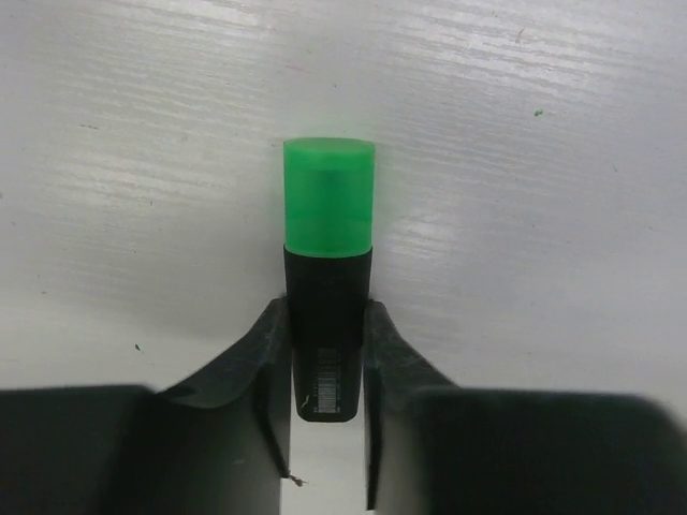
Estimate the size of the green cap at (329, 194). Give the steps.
Real span ≈ 3.4 cm
Edge pixels: (329, 138), (329, 256)
Apparent span = 256 - 138 = 118 px
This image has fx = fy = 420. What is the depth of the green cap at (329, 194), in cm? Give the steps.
Depth = focal length · real span / apparent span = 420 · 3.4 / 118 = 12.1 cm
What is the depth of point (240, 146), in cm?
12.4
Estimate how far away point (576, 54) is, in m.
0.12
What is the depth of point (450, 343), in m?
0.16
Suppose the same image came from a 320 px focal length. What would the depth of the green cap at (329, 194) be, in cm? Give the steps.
Depth = focal length · real span / apparent span = 320 · 3.4 / 118 = 9.2 cm
